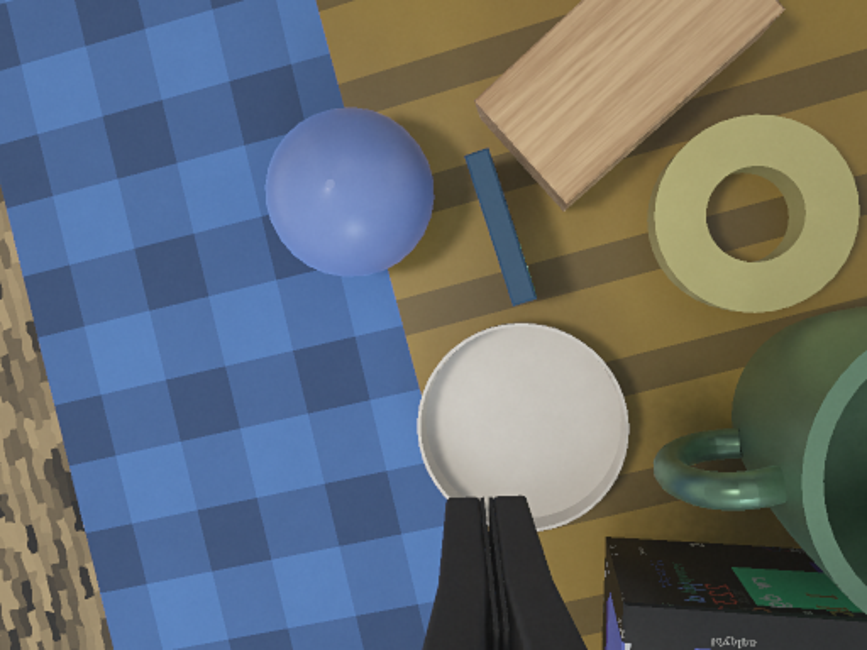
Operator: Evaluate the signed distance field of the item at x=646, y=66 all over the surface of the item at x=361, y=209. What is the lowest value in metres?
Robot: Approximately 0.023 m
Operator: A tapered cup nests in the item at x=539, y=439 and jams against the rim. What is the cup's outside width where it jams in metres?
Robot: Approximately 0.072 m
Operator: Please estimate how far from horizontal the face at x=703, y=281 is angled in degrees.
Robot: Approximately 0°
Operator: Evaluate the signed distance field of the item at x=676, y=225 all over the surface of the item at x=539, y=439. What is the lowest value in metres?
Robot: Approximately 0.037 m
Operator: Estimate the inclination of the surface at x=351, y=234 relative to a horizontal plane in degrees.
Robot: Approximately 35°
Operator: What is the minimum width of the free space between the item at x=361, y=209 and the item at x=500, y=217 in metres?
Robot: Approximately 0.013 m
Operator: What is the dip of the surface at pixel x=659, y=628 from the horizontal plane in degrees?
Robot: Approximately 0°
